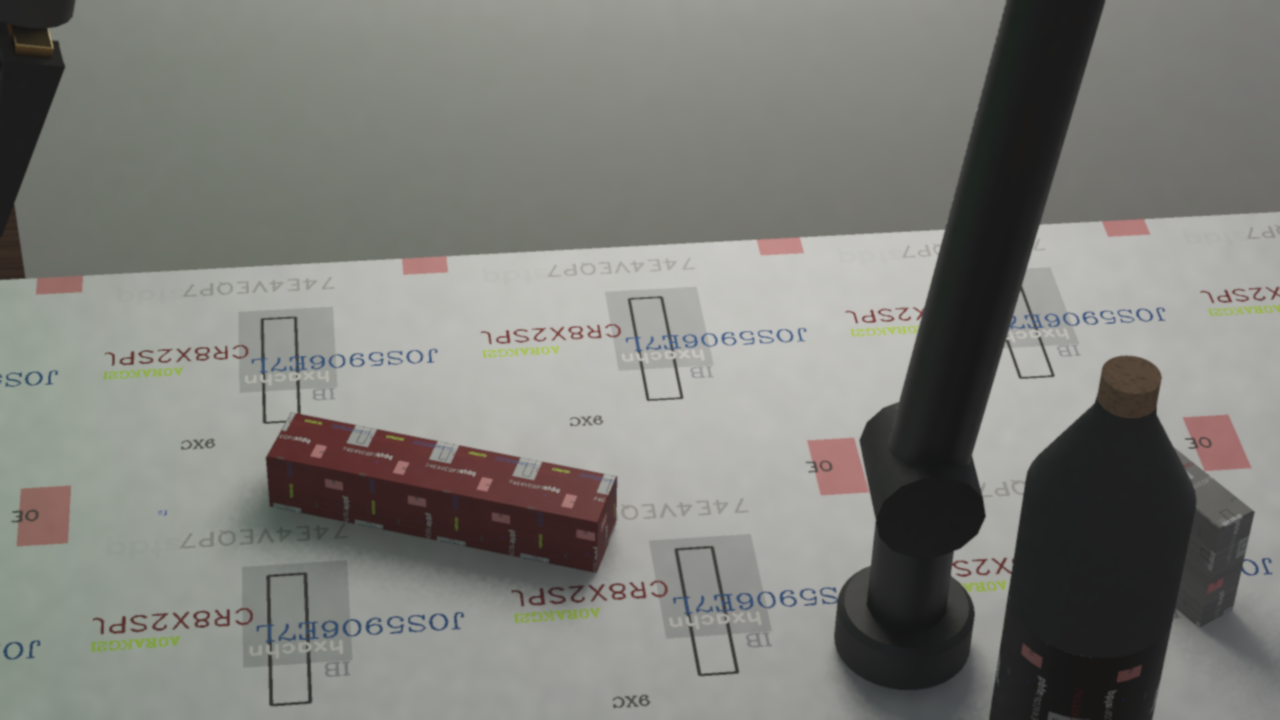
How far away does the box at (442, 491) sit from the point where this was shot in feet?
around 5.6ft

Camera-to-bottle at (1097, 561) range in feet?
around 4.6ft

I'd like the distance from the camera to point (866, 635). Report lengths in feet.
around 5.3ft

